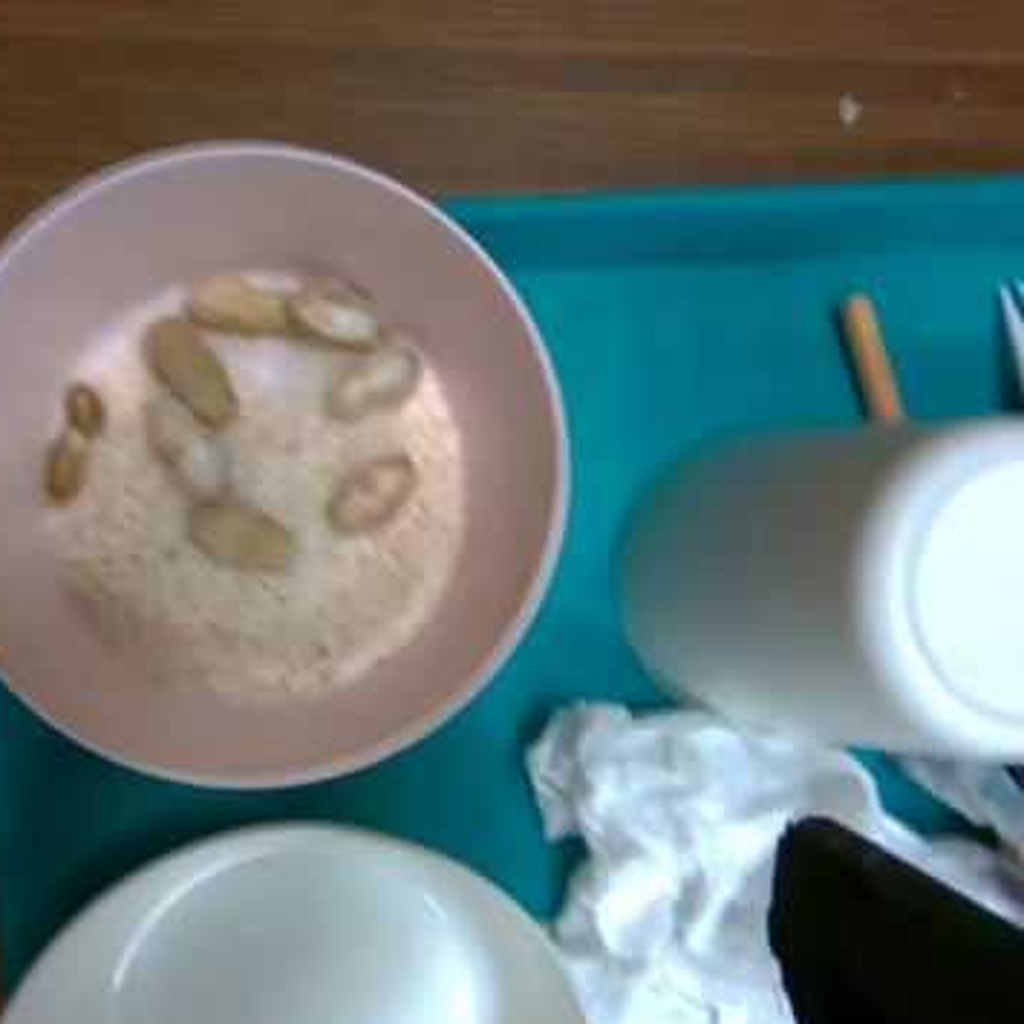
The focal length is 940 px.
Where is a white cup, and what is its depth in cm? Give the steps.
Position in the image: (901, 586)
Endpoints: (895, 425), (895, 748)
Apparent size = 748 - 425 = 323 px
Actual size ≈ 5.6 cm
Depth = focal length * actual size / apparent size = 940 * 5.6 / 323 = 16.3 cm
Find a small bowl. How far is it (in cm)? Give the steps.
Position in the image: (200, 212)
Endpoints: (242, 145), (242, 786)
Apparent size = 786 - 145 = 641 px
Actual size ≈ 11.9 cm
Depth = focal length * actual size / apparent size = 940 * 11.9 / 641 = 17.5 cm
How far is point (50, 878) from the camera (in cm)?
20.7
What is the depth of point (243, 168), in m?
0.179
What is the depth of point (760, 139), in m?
0.241
